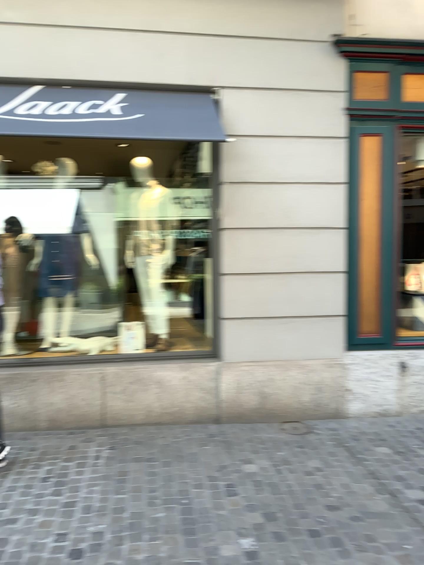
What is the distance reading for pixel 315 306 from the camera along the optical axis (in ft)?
14.2

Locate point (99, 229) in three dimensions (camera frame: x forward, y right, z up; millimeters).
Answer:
(4621, -1110, 502)

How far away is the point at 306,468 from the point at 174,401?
1.33 m

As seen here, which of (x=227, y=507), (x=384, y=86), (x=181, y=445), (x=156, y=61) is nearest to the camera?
(x=227, y=507)

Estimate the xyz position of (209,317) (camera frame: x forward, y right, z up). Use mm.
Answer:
(4359, -29, -341)

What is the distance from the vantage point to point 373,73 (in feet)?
14.1

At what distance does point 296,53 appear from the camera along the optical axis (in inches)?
164

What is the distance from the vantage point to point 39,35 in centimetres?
385

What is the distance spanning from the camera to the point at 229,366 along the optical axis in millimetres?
4258

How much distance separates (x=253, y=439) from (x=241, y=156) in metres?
2.41

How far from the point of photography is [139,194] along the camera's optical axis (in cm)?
462

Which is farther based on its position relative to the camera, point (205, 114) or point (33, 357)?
point (33, 357)

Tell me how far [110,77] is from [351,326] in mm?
3055

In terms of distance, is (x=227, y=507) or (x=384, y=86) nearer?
(x=227, y=507)

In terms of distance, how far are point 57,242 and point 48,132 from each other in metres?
1.24

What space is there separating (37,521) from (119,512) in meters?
0.46

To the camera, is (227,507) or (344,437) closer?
(227,507)

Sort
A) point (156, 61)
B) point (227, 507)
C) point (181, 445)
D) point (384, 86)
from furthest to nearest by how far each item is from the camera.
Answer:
1. point (384, 86)
2. point (156, 61)
3. point (181, 445)
4. point (227, 507)

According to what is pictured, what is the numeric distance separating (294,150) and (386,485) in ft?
9.13

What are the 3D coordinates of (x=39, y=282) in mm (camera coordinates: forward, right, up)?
(4418, -1618, -16)

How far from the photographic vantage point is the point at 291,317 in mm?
4309

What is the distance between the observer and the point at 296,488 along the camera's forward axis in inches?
123

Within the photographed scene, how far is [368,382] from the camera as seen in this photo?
4.43 m
